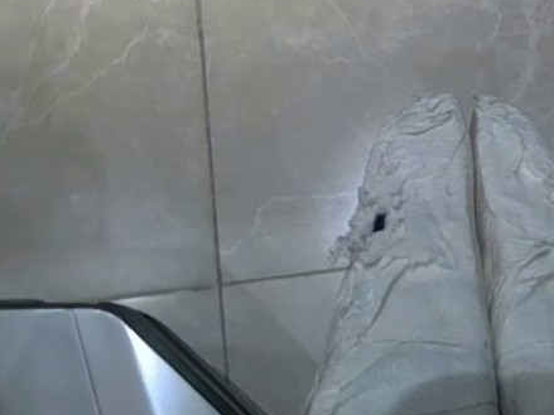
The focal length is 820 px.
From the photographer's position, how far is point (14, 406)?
54.7cm

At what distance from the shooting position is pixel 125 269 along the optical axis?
81.0 centimetres

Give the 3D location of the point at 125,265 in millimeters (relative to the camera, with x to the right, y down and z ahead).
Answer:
(-140, 54, 811)

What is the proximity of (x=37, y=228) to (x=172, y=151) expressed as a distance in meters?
0.15

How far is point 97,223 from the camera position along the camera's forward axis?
2.703 feet

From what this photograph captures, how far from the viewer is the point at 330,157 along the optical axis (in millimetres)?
791

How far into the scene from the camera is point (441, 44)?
0.79 m

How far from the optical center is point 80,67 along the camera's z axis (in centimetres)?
85.9

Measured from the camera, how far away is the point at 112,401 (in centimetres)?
53.7

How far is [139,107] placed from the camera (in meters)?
0.84

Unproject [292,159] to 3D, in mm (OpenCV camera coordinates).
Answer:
(18, -47, 798)

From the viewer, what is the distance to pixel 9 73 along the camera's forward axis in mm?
872

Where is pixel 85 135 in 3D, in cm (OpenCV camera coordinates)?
(-18.6, -7.3, 84.3)

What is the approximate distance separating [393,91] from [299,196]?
0.14 meters
